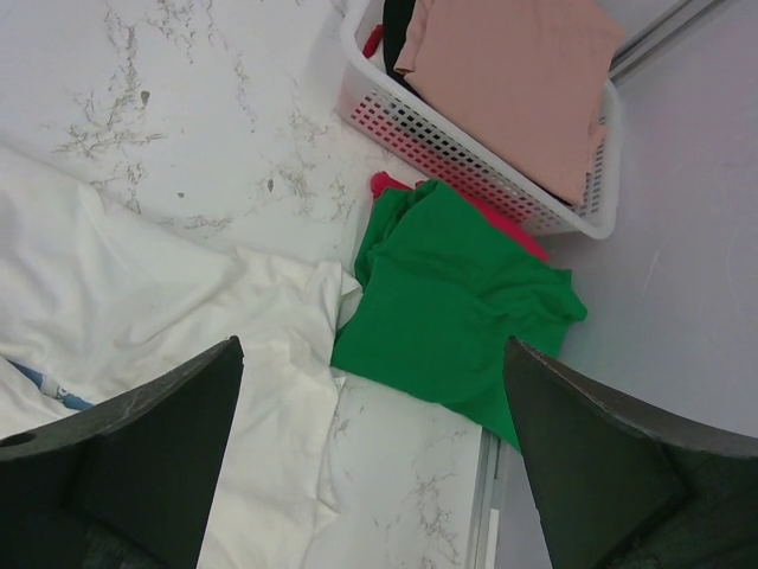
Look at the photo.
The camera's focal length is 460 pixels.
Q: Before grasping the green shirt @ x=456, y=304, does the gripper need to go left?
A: no
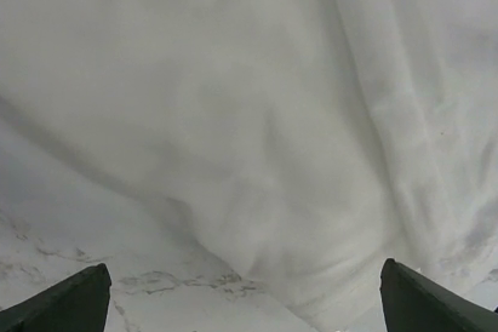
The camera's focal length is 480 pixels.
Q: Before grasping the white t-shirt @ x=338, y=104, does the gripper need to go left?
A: no
